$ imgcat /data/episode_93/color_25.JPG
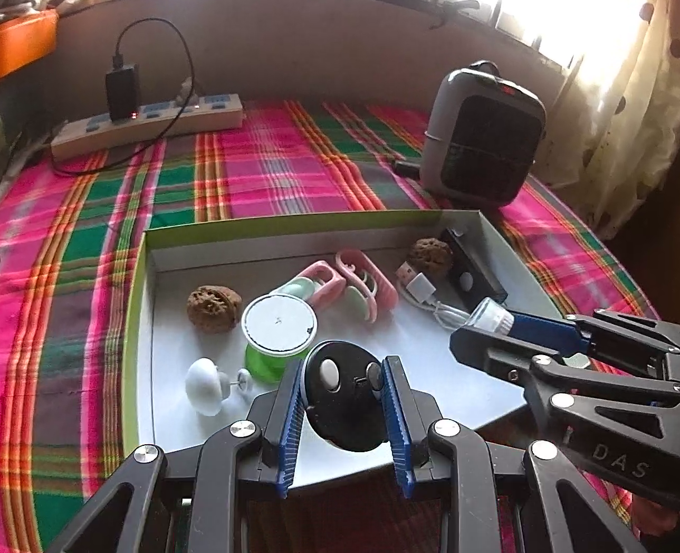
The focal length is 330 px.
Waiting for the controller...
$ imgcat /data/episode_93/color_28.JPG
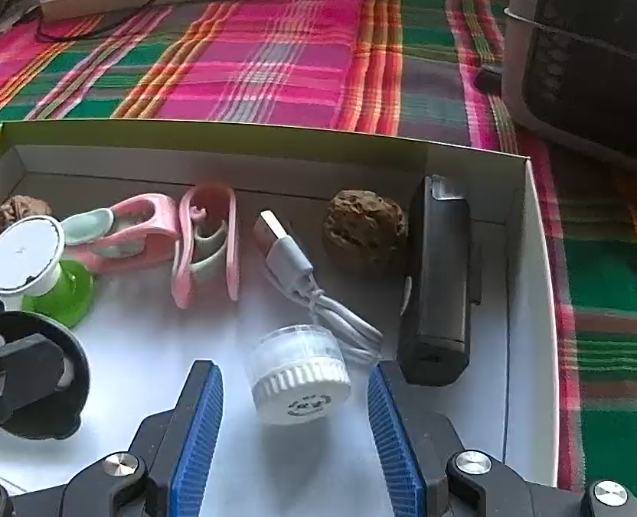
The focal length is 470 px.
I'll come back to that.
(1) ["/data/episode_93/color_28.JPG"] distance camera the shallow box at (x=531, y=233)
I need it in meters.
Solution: 0.141
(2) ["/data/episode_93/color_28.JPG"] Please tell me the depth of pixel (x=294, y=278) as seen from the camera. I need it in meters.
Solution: 0.152
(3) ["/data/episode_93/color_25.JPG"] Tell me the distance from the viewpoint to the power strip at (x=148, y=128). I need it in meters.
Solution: 0.306
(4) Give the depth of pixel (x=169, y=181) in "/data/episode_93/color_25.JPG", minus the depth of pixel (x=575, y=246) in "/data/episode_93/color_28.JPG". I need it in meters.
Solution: 0.084
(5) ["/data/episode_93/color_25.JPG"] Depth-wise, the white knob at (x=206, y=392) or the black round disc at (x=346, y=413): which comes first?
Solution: black round disc
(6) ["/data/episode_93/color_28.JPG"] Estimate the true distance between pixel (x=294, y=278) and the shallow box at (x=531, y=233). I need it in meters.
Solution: 0.079
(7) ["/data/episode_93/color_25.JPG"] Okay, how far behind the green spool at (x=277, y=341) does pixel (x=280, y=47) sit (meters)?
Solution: 0.280
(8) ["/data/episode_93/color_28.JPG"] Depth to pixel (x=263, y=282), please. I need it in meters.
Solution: 0.167
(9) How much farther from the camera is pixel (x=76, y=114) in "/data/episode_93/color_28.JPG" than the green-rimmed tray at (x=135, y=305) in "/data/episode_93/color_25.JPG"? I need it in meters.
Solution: 0.114
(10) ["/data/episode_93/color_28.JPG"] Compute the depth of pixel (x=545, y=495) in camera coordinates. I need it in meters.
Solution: 0.074
